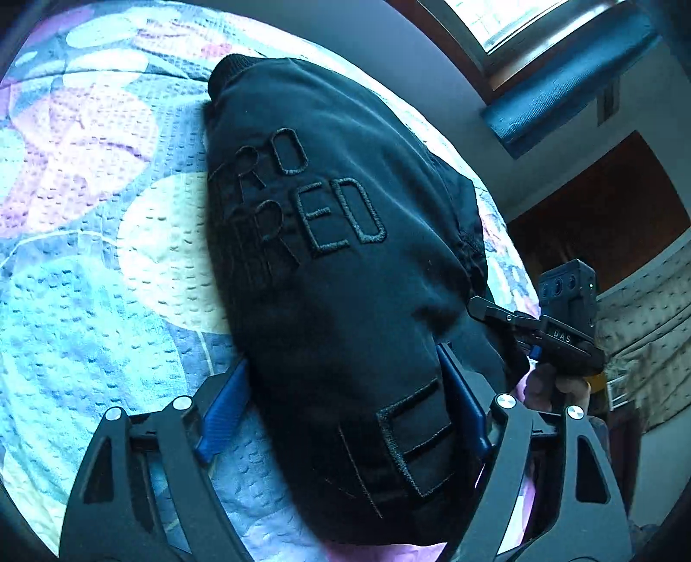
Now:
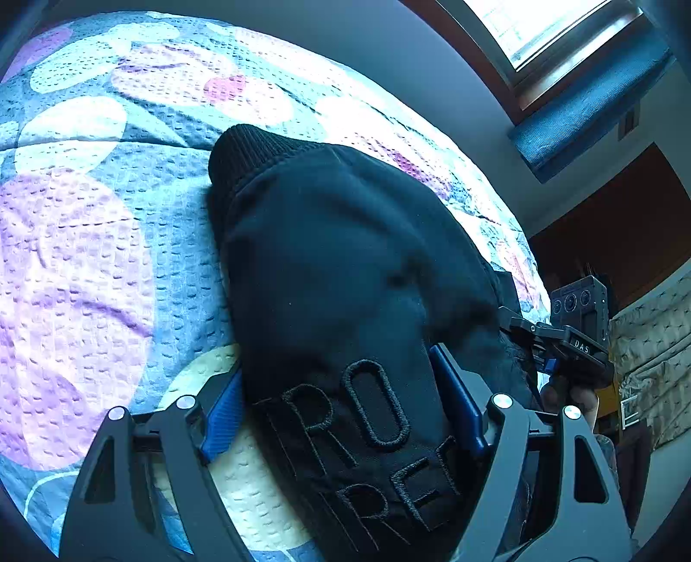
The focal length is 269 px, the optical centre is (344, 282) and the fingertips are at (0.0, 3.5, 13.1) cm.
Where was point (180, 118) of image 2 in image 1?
[185, 63]
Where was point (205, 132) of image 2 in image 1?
[202, 71]
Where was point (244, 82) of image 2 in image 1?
[230, 47]
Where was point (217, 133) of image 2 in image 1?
[210, 70]
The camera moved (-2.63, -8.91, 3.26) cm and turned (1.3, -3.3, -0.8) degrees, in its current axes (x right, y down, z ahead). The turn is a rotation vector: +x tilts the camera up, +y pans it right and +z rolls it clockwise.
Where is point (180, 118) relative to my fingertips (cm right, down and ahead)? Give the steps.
Same point in image 1: (185, 63)
Lens distortion: too large to triangulate
Depth: about 12.7 cm
Right of the camera: about -10.8 cm
Down from the camera: about -10.7 cm
From the fingertips = (right, down, depth) - fingertips = (-10.8, -10.7, 12.7) - (0.0, 3.5, 13.1) = (-10.8, -14.2, -0.4) cm
Between the fingers? no
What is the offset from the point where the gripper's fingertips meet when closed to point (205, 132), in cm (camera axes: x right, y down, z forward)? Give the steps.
Same point in image 1: (202, 71)
Lens distortion: too large to triangulate
Depth: about 13.9 cm
Right of the camera: about -9.1 cm
Down from the camera: about -9.8 cm
From the fingertips = (right, down, depth) - fingertips = (-9.1, -9.8, 13.9) - (0.0, 3.5, 13.1) = (-9.1, -13.3, 0.8) cm
Between the fingers? no
